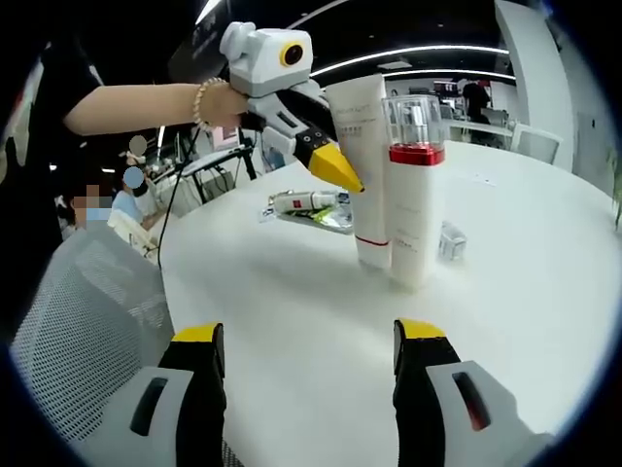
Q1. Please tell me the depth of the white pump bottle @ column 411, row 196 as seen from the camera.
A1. 0.132 m

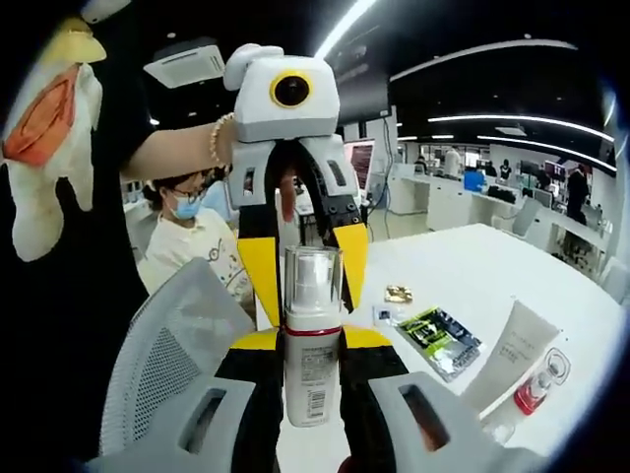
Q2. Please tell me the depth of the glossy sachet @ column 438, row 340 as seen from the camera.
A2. 0.289 m

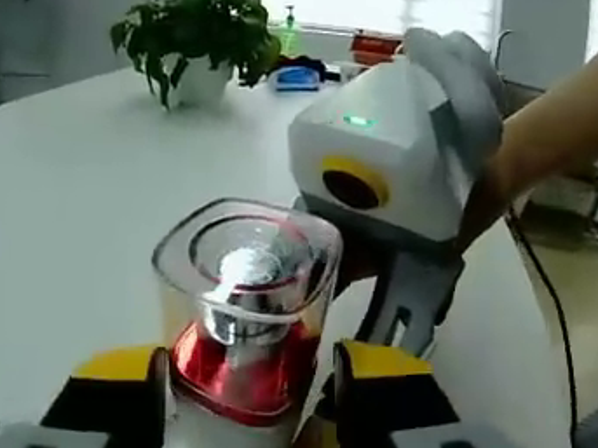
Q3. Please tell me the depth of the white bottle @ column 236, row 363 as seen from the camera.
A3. 0.081 m

